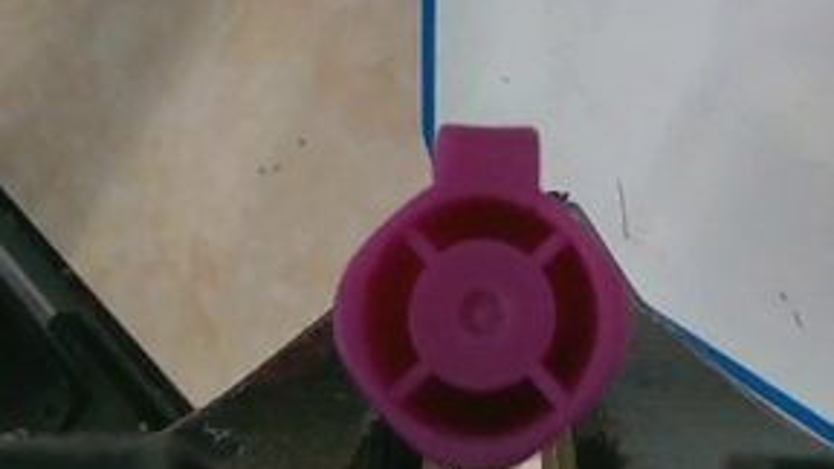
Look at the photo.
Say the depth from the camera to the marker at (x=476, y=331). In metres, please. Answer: 0.073 metres from the camera.
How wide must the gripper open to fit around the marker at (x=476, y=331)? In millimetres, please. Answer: Something like 18 millimetres.
